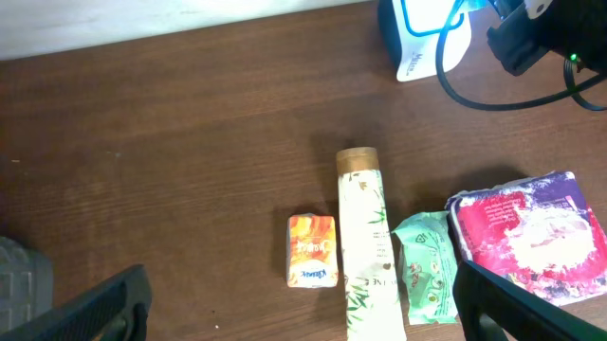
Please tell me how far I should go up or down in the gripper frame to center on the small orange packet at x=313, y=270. 17.2 centimetres down
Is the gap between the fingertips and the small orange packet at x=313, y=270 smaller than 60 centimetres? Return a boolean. true
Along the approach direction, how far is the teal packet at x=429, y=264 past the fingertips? 17.0 centimetres
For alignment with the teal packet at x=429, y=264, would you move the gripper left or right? right
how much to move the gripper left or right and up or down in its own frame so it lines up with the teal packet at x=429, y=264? 12.8 centimetres right, 15.2 centimetres down
